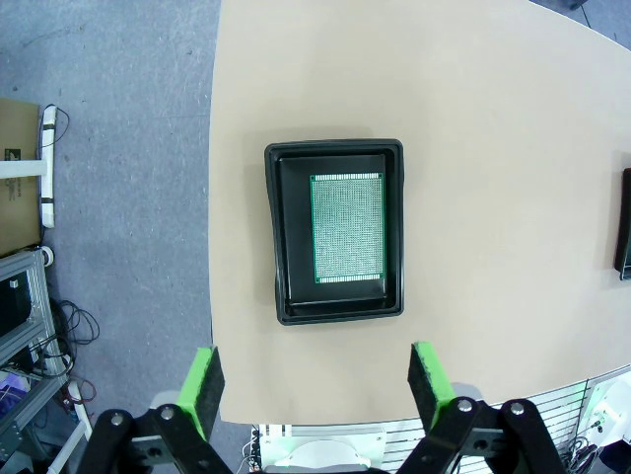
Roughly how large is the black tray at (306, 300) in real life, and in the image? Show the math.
Physical size ~ 18.9 cm
Edge pixels: (332, 140), (344, 320)
Apparent size = sqrt((344 - 332)**2 + (320 - 140)**2) = 180 px
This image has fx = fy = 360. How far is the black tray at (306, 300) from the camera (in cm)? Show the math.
Depth = focal length * physical size / apparent size = 360 * 18.9 / 180 = 37.8 cm
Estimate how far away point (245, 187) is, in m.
0.37
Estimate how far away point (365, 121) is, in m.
0.37
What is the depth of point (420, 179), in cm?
38.6
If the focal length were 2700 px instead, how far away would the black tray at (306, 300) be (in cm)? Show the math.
Depth = focal length * physical size / apparent size = 2700 * 18.9 / 180 = 283.5 cm
